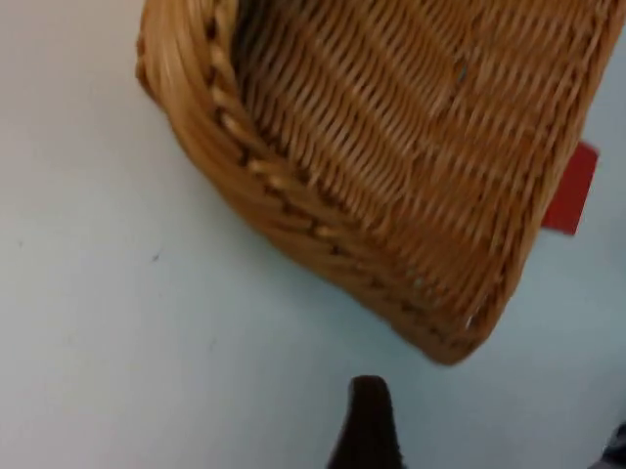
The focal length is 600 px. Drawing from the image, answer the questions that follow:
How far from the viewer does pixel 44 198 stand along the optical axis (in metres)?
0.175

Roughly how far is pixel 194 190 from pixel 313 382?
120 mm

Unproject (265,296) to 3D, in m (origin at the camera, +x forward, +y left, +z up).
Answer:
(0.249, 0.021, -0.021)

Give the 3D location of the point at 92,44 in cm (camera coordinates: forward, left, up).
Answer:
(17.4, 6.4, 5.8)

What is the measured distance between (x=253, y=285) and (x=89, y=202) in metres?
0.078

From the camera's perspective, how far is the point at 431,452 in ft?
1.289

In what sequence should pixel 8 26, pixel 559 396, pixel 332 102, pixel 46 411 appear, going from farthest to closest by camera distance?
pixel 559 396 > pixel 332 102 > pixel 46 411 > pixel 8 26

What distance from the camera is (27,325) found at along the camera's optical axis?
181 millimetres

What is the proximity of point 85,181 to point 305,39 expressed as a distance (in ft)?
0.317

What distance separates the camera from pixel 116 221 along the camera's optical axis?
0.193 meters

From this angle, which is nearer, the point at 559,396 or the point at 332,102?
the point at 332,102

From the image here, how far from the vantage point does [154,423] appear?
224 mm

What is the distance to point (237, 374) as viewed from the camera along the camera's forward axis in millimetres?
249

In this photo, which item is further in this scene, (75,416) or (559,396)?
(559,396)

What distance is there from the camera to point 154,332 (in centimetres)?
21.4

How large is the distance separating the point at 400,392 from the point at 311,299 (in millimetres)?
110

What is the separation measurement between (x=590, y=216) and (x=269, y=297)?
13.49 inches

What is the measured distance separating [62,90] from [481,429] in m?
0.374

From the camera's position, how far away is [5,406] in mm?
183

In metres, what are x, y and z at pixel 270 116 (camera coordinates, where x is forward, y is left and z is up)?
(0.218, 0.017, 0.047)

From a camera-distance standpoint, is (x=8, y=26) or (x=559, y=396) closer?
(x=8, y=26)

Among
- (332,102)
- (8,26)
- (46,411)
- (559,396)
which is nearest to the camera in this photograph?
(8,26)

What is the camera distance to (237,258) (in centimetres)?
23.2
